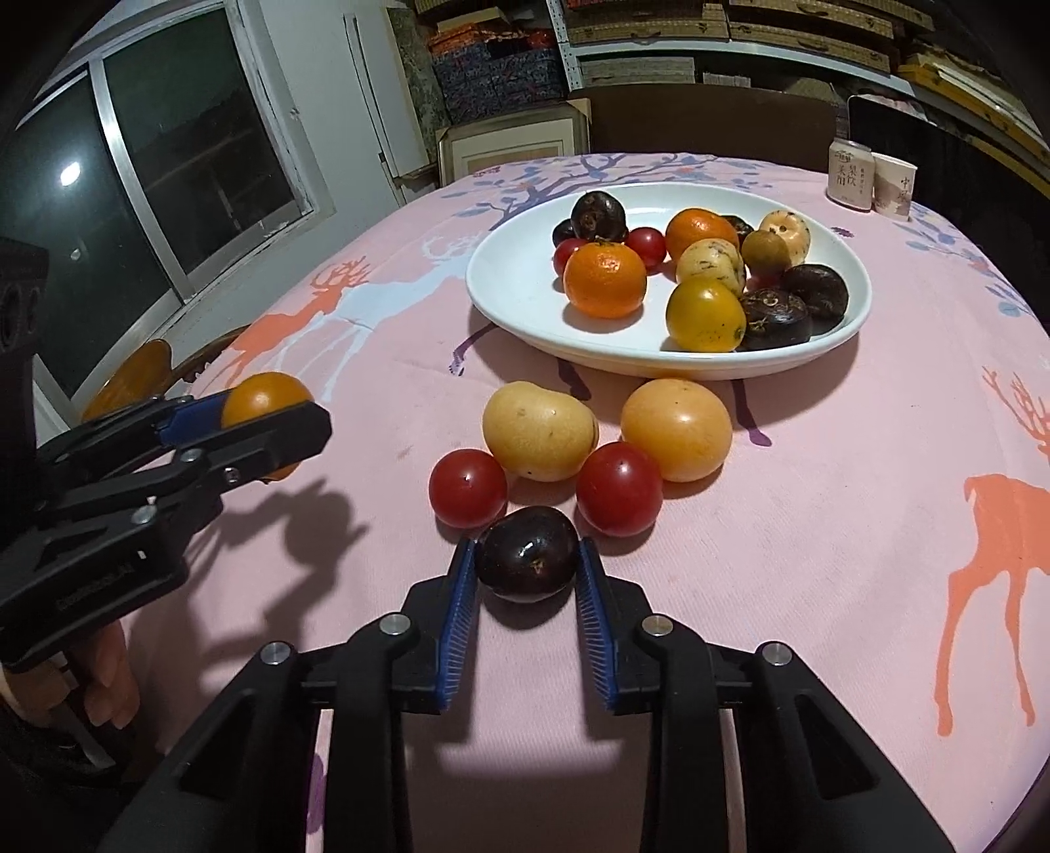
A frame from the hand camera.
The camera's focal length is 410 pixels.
How much jaw opening does the dark plum require? Tell me briefly.
Close to 3.1 cm.
